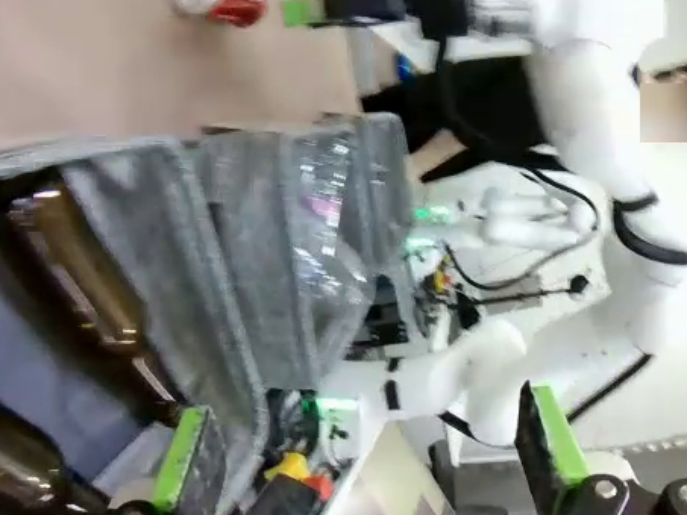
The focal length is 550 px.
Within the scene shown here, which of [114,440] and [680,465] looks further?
[680,465]

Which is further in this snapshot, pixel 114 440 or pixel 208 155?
pixel 208 155

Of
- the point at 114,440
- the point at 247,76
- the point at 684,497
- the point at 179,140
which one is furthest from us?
the point at 247,76

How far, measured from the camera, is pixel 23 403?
0.872 ft

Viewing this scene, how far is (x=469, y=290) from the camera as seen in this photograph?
9.195ft

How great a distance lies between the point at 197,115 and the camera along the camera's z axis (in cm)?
50.7

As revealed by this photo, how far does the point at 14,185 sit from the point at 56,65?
0.478 feet

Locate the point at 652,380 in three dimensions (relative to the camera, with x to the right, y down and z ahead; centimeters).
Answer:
(222.5, 88.5, 346.0)

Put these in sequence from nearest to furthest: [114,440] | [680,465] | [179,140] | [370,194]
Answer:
[114,440] < [179,140] < [370,194] < [680,465]

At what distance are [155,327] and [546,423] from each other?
32.4cm

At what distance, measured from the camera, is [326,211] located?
24.65 inches

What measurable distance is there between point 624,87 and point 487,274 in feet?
8.033

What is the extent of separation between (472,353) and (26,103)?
0.808m

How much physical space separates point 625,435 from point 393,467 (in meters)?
3.362

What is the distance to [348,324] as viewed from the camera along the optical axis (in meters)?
0.597

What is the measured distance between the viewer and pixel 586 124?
0.445 m

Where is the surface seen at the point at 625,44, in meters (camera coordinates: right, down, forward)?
(0.254, -0.193, 0.425)

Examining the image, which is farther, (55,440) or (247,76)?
(247,76)

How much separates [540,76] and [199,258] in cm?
34.6

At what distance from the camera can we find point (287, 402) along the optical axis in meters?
0.862

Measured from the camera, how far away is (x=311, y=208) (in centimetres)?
60.5

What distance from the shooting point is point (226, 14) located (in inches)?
20.98

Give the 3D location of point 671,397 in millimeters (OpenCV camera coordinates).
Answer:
(2412, 1029, 3465)
